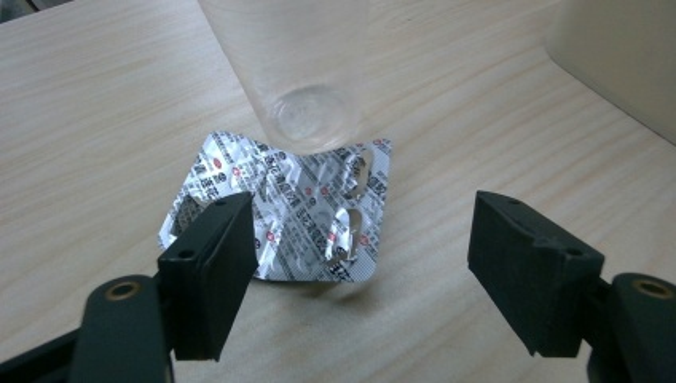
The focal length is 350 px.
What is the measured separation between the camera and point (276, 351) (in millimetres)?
120

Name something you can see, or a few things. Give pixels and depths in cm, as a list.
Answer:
- blister pack (290, 213): 13.2 cm

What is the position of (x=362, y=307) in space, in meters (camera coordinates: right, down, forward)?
(0.009, 0.042, 0.126)

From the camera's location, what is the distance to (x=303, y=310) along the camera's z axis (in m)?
0.127

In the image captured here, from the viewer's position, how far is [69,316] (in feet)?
0.433

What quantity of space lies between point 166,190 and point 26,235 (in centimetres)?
6.3

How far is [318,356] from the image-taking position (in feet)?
0.388

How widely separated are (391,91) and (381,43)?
0.134ft

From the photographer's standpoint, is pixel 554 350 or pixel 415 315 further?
pixel 415 315

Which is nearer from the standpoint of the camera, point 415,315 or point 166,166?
point 415,315

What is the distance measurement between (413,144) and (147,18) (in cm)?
21.2

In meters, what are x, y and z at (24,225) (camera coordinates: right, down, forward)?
(-0.142, 0.015, 0.156)

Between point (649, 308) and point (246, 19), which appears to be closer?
point (649, 308)

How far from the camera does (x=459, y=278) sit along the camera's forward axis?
0.128 meters

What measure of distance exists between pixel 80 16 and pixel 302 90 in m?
0.229

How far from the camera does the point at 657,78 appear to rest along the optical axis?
0.142 m

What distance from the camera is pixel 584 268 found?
0.213 feet

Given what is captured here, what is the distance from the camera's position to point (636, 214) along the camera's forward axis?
0.444ft
